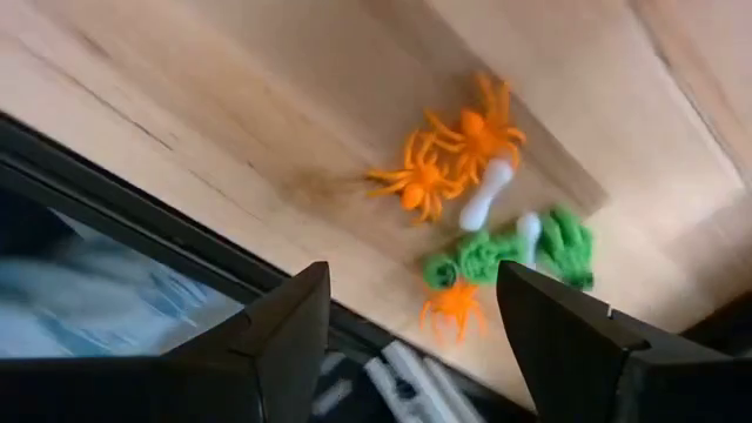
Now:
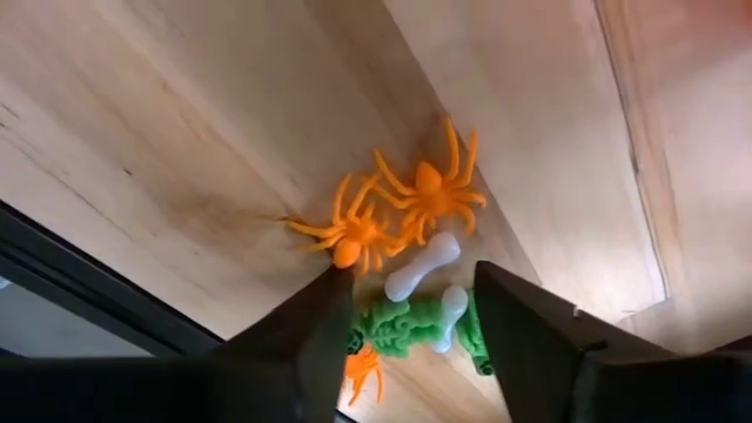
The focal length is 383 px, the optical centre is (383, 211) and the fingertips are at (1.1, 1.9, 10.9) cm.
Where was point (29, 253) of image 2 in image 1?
[202, 255]
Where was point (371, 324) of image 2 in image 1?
[459, 257]
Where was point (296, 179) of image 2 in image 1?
[370, 142]
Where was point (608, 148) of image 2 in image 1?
[634, 54]
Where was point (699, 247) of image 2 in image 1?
out of view
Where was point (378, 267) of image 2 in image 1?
[438, 210]
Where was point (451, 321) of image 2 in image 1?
[530, 246]
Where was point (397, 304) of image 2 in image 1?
[477, 235]
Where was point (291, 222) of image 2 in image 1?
[373, 180]
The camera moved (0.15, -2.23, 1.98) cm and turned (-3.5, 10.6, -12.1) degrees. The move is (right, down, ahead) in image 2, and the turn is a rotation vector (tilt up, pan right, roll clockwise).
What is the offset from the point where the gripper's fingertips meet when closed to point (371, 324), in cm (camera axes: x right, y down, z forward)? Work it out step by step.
In image 1: (459, 257)
Lens distortion: small
Corrected for the turn = (459, 257) rotated by (3.5, -10.6, 12.1) degrees = (379, 240)
Parallax in y = 240 - 324 = -84 px
Pixels from centre = 240 - 211 = 29 px
Depth = (focal length * move down - pixels from centre * move ahead) / parallax = (383 * (-2.23) - 29 * 1.98) / (-84) = (-854.09 - 57.42) / (-84) = -911.51 / (-84) = 10.9 cm
Right of the camera = (x - centre x) * depth / focal length = (371 - 383) * 10.9 / 383 = -0.3 cm
Down from the camera = (y - centre y) * depth / focal length = (324 - 211) * 10.9 / 383 = 3.2 cm
From the fingertips = (right, down, depth) - fingertips = (-0.3, 3.2, 10.9) - (1.1, 1.9, 10.9) = (-1.4, 1.3, 0.0) cm
Would closing now pinch that exact spot? maybe
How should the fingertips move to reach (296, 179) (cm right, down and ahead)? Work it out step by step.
In image 1: (370, 142)
Lens distortion: small
Corrected for the turn = (370, 142) rotated by (3.5, -10.6, 12.1) degrees = (316, 107)
Parallax in y = 107 - 179 = -72 px
Pixels from centre = 107 - 211 = -104 px
Depth = (focal length * move down - pixels from centre * move ahead) / parallax = (383 * (-2.23) - (-104) * 1.98) / (-72) = (-854.09 - (-205.92)) / (-72) = -648.17 / (-72) = 9.0 cm
Right of the camera = (x - centre x) * depth / focal length = (296 - 383) * 9.0 / 383 = -2.0 cm
Down from the camera = (y - centre y) * depth / focal length = (179 - 211) * 9.0 / 383 = -0.8 cm
From the fingertips = (right, down, depth) - fingertips = (-2.0, -0.8, 9.0) - (1.1, 1.9, 10.9) = (-3.1, -2.7, -1.9) cm
Would closing now pinch that exact spot? no
